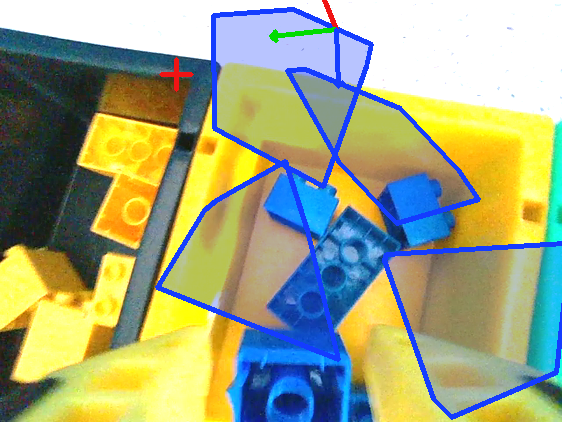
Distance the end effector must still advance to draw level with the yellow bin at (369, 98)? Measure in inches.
2.4 inches
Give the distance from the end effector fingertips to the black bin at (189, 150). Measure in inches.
3.0 inches
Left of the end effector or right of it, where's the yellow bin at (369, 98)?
Right
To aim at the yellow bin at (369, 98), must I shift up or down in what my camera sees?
Up
